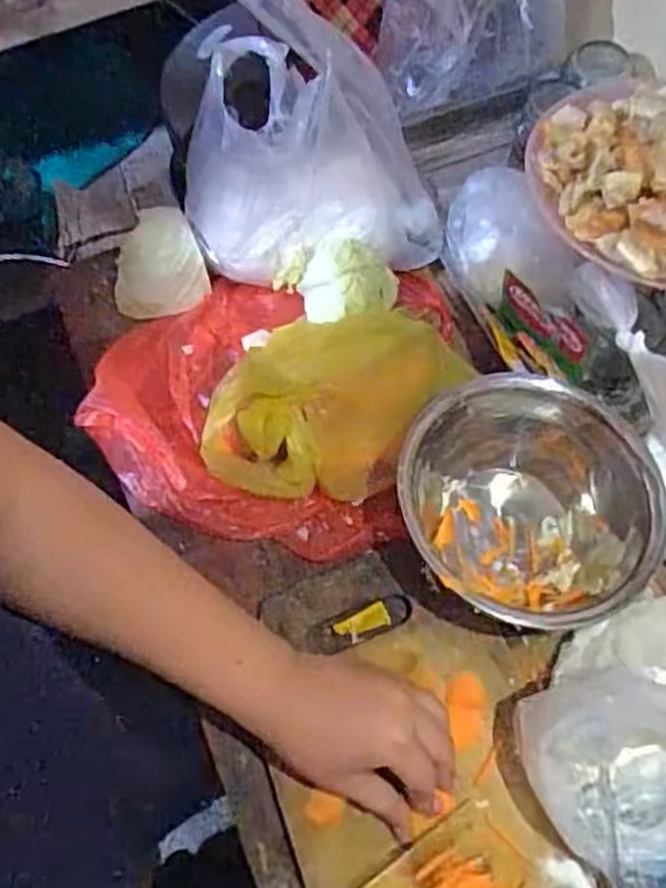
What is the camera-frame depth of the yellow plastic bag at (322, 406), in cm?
58.3
